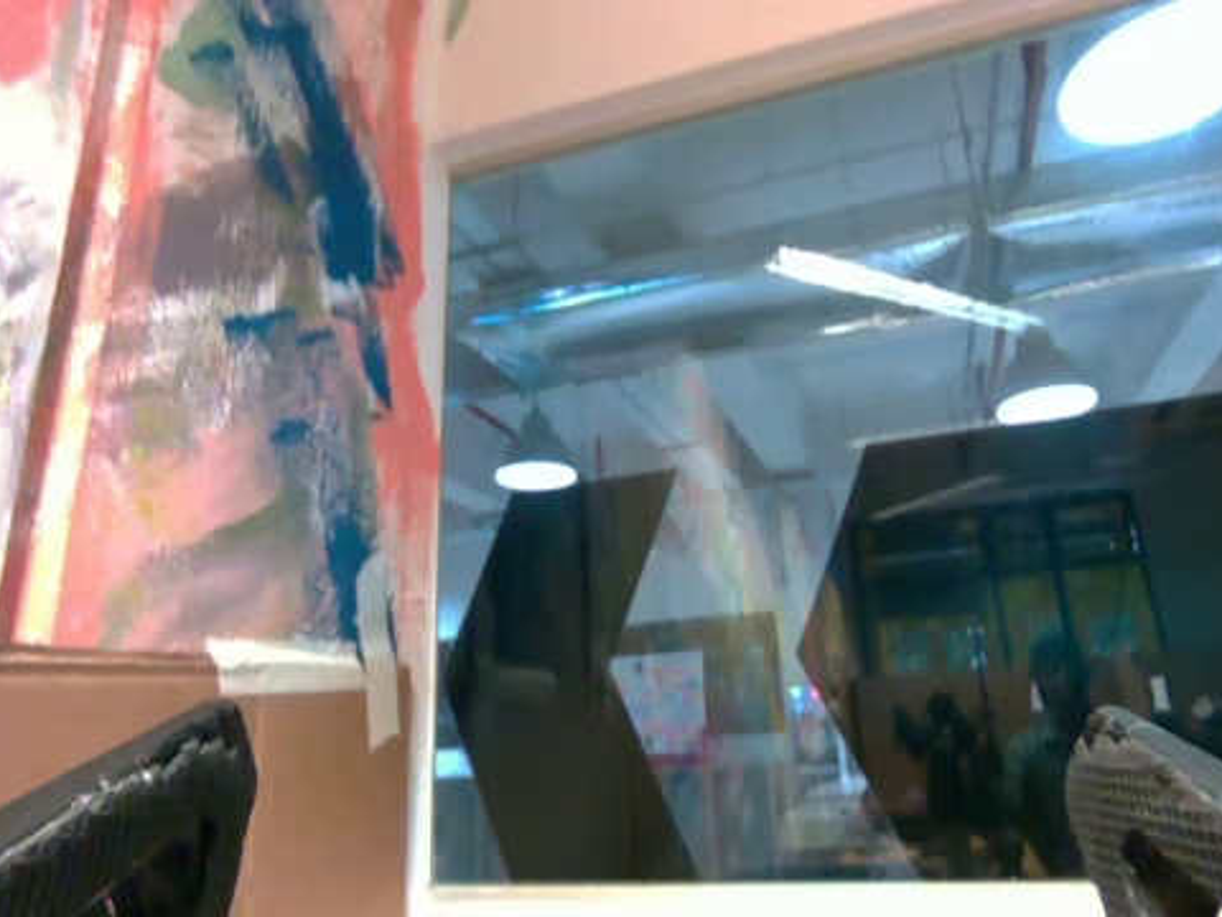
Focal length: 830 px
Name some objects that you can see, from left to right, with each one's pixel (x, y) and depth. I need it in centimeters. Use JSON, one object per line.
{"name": "white masking tape", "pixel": [245, 666], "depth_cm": 66.5}
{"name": "white masking tape", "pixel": [372, 582], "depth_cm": 83.2}
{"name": "white pendant lamp", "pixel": [538, 459], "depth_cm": 94.1}
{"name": "colorful abstract painting", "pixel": [663, 694], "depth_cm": 84.3}
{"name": "fluorescent tube light", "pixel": [803, 266], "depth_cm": 89.3}
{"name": "white pendant lamp", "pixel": [1042, 383], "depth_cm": 80.0}

